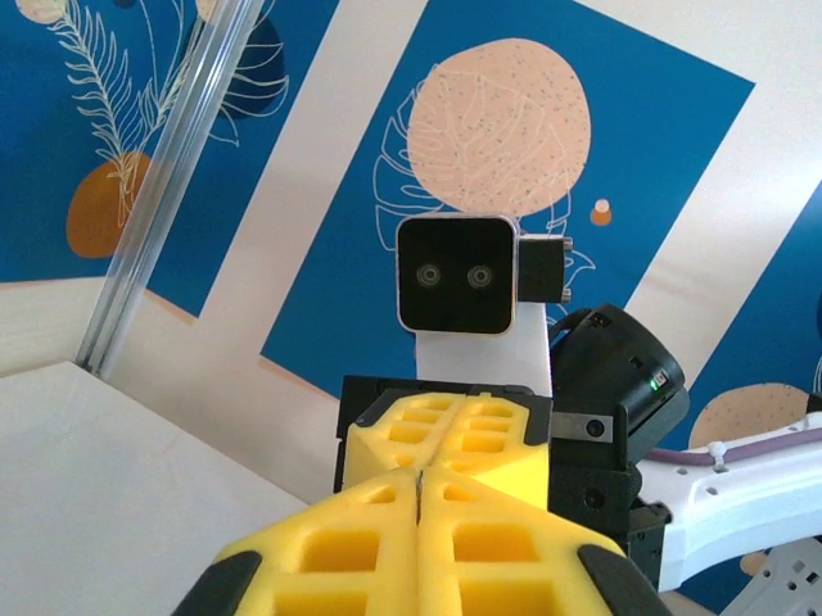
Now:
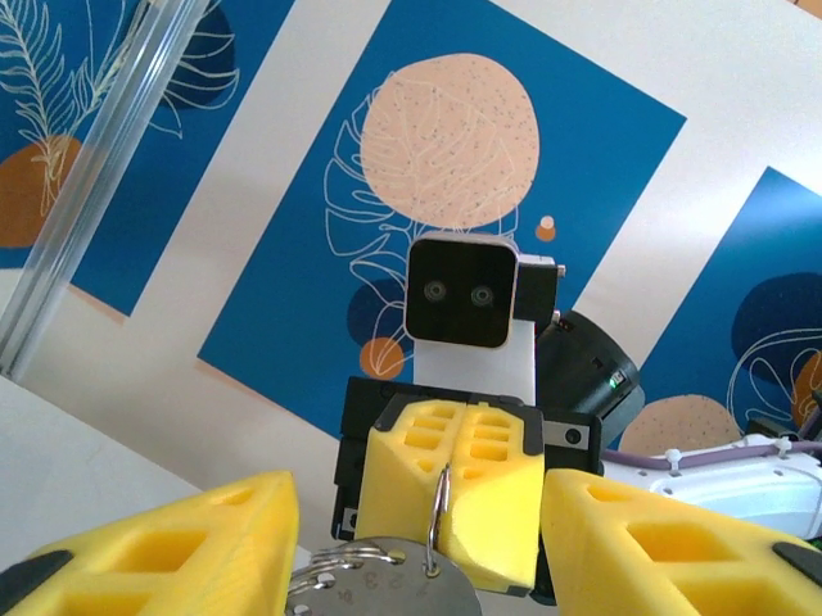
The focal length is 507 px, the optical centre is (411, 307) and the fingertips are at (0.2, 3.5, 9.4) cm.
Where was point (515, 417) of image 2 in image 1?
[520, 406]
